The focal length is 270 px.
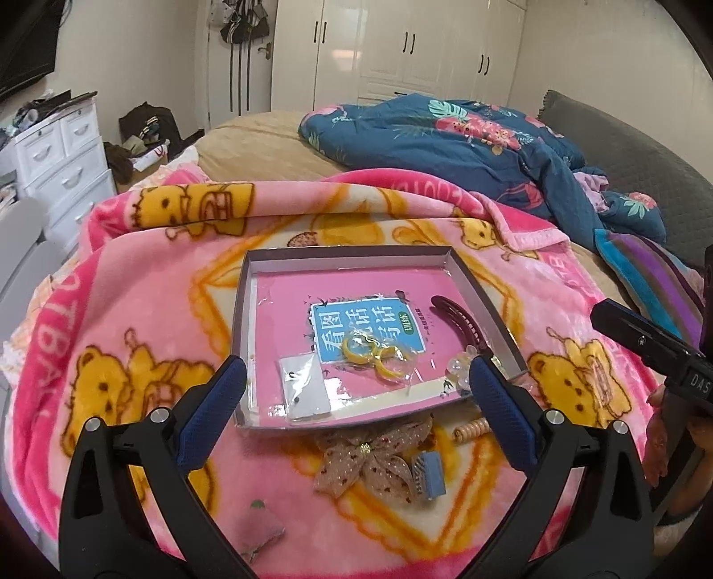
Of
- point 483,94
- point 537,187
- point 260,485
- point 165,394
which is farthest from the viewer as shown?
point 483,94

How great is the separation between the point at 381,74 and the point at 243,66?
4.964ft

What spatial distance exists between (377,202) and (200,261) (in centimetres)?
30.9

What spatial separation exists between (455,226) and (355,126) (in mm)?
404

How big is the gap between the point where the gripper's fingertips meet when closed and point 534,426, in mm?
88

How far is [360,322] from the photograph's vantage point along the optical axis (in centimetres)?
31.8

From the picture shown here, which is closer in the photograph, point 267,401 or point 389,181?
point 267,401

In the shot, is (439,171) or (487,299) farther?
(439,171)

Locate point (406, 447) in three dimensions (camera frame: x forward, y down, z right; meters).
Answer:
(0.201, 0.139, 0.043)

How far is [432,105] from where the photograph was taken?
23.46 inches

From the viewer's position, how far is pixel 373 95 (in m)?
2.106

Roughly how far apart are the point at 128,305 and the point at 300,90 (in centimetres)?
249.8

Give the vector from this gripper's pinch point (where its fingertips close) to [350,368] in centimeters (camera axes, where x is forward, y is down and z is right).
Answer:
(14.6, 5.3, -0.6)

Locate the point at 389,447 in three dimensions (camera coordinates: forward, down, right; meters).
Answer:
(0.204, 0.140, 0.028)

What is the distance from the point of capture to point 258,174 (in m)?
0.632

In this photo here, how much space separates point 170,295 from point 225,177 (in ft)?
1.380

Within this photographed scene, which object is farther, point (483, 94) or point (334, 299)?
point (483, 94)

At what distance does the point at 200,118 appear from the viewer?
241.8cm

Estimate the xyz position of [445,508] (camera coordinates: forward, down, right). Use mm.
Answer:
(175, 201, 80)

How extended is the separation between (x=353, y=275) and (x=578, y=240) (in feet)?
2.216

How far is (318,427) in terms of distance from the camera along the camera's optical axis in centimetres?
19.3

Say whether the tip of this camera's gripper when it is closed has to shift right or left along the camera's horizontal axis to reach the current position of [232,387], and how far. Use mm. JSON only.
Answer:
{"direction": "left", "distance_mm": 48}

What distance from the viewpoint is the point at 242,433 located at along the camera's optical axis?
21.1cm

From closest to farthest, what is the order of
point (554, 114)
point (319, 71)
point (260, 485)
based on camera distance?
1. point (260, 485)
2. point (554, 114)
3. point (319, 71)

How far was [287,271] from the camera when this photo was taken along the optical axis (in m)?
0.367

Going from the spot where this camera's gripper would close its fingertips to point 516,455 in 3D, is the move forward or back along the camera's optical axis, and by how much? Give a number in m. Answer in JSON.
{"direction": "back", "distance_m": 0.069}

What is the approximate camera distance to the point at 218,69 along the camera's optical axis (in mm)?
2036
